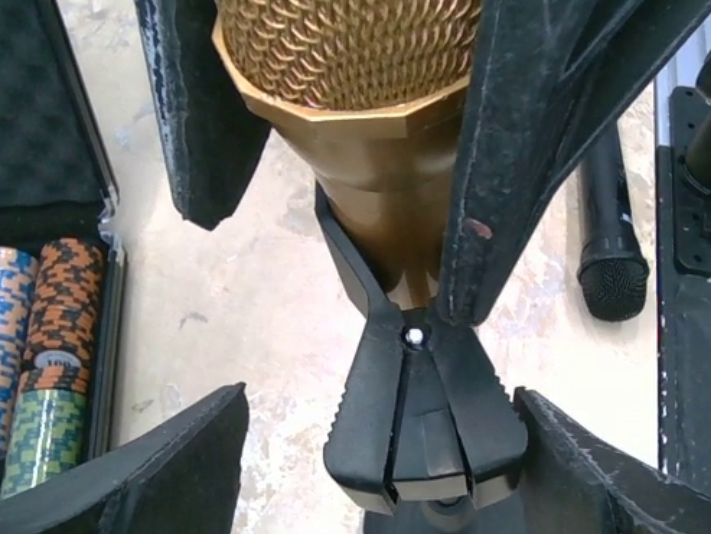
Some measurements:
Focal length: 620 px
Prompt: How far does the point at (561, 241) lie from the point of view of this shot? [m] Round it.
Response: approx. 0.48 m

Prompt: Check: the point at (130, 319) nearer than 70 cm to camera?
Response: yes

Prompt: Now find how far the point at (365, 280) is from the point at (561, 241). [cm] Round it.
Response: approx. 39 cm

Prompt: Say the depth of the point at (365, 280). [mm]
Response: approx. 127 mm

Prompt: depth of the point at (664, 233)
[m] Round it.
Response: approx. 0.48 m

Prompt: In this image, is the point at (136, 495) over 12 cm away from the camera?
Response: no

